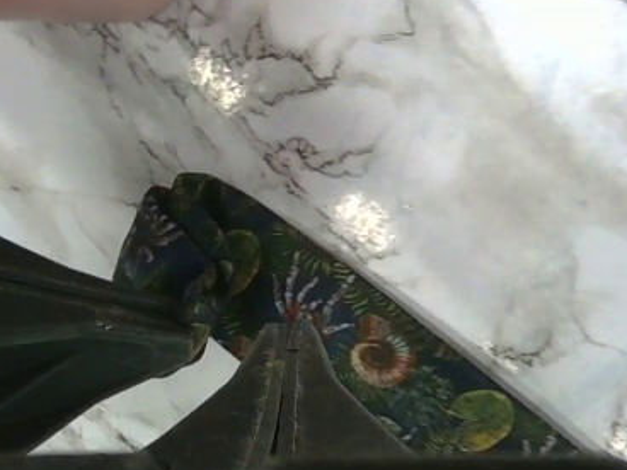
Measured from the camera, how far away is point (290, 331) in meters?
0.14

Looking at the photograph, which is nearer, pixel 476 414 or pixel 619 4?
pixel 619 4

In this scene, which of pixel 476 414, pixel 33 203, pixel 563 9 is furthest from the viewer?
pixel 33 203

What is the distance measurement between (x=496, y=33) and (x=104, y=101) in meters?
0.13

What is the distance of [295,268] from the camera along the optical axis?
0.21 m

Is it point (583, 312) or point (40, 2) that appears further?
point (583, 312)

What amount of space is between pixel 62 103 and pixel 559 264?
0.17 meters

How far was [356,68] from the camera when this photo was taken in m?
0.20

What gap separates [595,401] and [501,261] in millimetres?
50

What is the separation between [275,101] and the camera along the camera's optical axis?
210mm

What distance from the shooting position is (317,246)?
0.700 feet

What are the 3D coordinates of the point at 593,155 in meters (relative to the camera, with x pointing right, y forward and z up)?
(0.076, 0.182, 0.022)

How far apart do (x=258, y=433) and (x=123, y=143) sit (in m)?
0.17

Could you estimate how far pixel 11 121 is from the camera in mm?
247

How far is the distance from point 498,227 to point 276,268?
7.0cm

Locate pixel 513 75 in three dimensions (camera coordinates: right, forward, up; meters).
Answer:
(0.055, 0.185, 0.044)

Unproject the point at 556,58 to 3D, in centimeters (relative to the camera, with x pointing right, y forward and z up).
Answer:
(6.5, 18.0, 4.7)

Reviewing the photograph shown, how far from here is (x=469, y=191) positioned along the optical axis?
0.640 feet

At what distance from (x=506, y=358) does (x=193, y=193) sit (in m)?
0.11

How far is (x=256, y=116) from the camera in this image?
21.3 centimetres

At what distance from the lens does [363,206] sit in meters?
0.21

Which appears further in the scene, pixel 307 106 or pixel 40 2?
pixel 307 106

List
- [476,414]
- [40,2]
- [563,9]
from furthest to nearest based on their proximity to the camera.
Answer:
[476,414] → [563,9] → [40,2]
